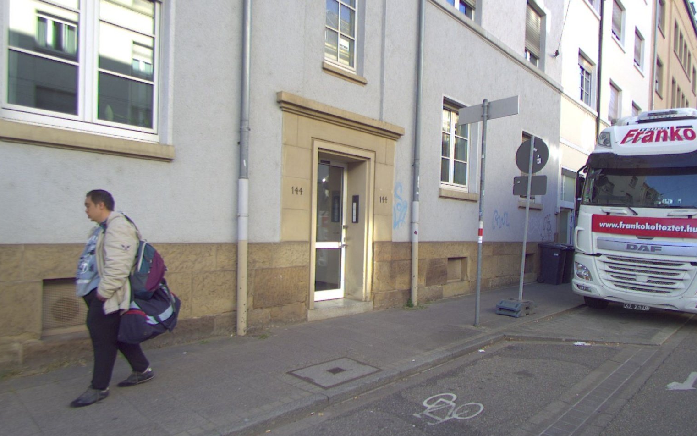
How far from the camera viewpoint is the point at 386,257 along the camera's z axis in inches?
298

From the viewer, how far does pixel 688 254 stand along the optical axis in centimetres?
717

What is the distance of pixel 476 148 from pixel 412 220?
283cm

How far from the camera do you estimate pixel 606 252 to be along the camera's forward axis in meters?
8.03

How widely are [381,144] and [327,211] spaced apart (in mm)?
1846

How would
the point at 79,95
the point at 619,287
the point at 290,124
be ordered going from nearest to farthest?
1. the point at 79,95
2. the point at 290,124
3. the point at 619,287

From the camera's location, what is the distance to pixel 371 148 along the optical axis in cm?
734

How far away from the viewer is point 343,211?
7.49m

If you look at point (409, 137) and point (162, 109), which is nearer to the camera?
point (162, 109)

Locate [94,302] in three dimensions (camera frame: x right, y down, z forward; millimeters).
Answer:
(-1942, 628, 3508)

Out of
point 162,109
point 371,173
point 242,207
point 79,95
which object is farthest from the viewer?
point 371,173

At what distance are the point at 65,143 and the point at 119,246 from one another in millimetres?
1463

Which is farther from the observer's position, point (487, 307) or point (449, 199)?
point (449, 199)

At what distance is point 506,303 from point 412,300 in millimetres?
1589

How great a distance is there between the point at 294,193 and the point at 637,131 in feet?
20.4

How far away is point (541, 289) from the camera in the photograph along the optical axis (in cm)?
1048

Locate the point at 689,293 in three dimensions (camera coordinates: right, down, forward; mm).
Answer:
(5471, 1161, 7143)

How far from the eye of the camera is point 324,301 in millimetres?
6957

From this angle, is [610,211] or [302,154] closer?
[302,154]

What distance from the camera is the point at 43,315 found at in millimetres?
4256

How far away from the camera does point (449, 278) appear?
9.33 meters

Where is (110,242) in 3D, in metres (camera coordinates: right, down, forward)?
(-1.79, 0.18, 3.46)

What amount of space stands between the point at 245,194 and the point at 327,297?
2481 millimetres
